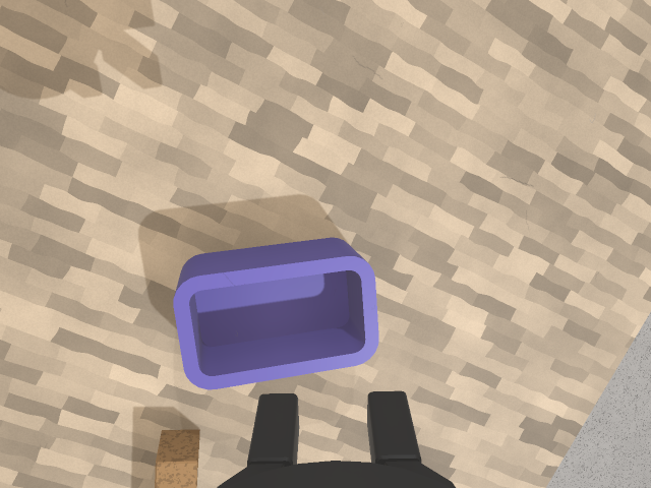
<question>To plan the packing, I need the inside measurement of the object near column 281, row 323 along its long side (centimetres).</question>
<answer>7.9 cm</answer>
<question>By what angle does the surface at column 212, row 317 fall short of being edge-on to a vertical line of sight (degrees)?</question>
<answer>90°</answer>
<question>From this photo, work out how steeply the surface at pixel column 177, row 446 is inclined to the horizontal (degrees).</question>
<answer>90°</answer>
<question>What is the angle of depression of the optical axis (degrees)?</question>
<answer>73°</answer>
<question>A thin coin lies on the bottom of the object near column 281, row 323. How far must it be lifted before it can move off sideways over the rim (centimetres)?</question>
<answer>3.4 cm</answer>
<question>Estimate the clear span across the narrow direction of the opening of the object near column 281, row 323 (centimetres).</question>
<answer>4.2 cm</answer>
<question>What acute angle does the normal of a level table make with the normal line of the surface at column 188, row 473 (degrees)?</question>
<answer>0°</answer>
